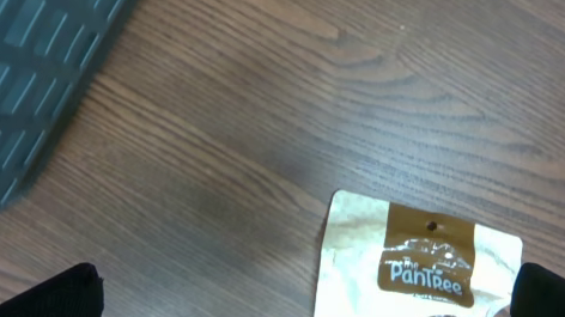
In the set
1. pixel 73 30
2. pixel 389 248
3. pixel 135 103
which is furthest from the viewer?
pixel 135 103

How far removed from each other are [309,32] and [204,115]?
0.104 metres

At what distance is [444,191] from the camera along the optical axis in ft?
0.988

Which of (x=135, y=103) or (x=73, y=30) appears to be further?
(x=135, y=103)

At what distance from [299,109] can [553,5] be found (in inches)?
8.71

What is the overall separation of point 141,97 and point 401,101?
0.664 feet

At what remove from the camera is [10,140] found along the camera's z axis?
0.228m

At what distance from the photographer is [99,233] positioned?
1.010ft

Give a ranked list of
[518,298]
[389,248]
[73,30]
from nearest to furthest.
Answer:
[518,298] < [73,30] < [389,248]

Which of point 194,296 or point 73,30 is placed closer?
point 73,30

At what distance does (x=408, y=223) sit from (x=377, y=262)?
39 millimetres

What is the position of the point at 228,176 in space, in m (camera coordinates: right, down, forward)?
(-0.042, 0.014, 0.304)

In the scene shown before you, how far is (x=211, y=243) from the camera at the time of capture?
0.306 metres

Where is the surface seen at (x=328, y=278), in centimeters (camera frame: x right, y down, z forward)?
(3.5, 8.9, 29.2)

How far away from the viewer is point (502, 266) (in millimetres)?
291

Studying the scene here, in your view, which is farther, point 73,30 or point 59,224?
point 59,224

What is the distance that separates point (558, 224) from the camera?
0.984ft

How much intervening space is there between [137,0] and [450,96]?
0.255 m

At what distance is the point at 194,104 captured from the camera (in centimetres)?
30.4

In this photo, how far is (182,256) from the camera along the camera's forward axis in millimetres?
307

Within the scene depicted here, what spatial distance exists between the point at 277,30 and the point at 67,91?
15.4 centimetres

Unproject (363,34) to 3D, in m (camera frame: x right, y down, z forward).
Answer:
(0.064, -0.098, 0.300)

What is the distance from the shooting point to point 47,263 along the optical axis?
0.310 metres
